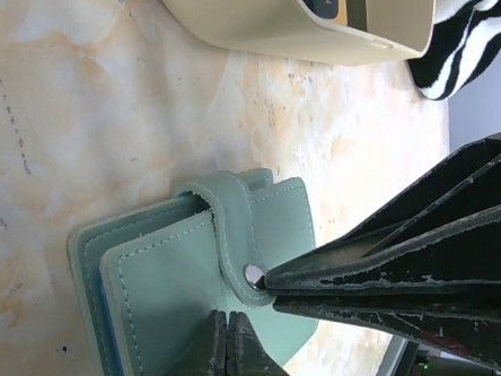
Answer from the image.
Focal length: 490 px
[request] Please report the left/right offset of the card holder at pixel (158, 294) from the gripper. Use inches.
[reply] left 0.7
[request] L/R offset to the tan tray at pixel (271, 34) from the tips, in inches?
[reply] right 0.5
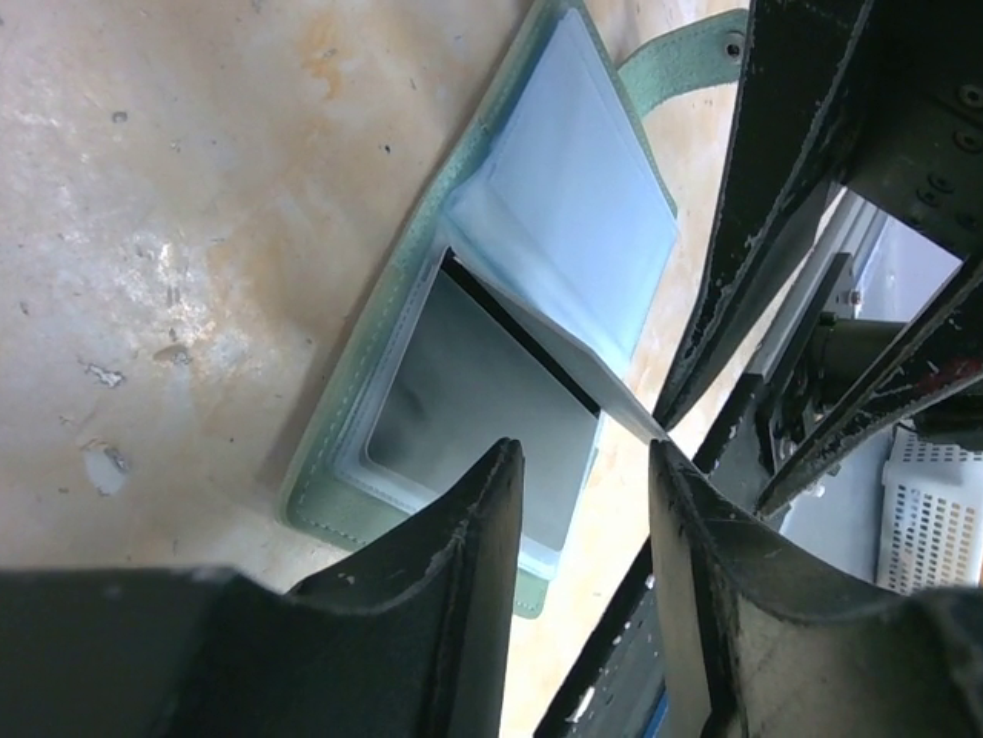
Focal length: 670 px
[request] Please report the left/right offset of the dark pocket at pixel (460, 392) from the gripper. Use inches.
[reply] left 1.2
[request] L/R offset to the green strap at pixel (682, 46) from the tips, in inches?
[reply] right 1.2
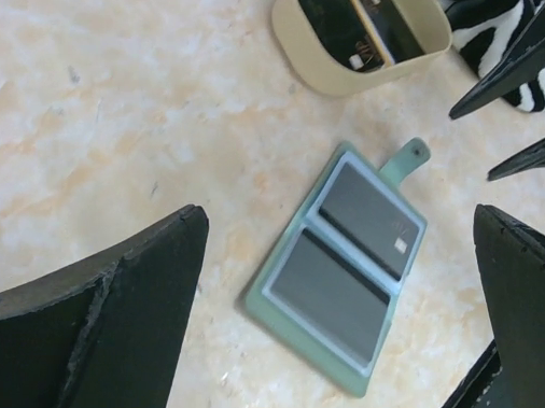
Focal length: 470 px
[request] Please report the left/right offset of the tan rounded tray at pixel (290, 19) from the gripper. Use inches.
[reply] left 1.5
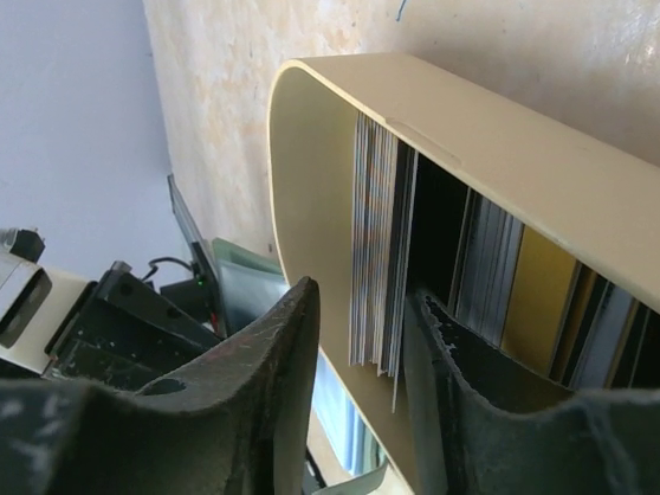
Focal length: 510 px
[request] Please report the left/right offset of the tan tray at pixel (606, 212) from the gripper. Use inches.
[reply] right 1.6
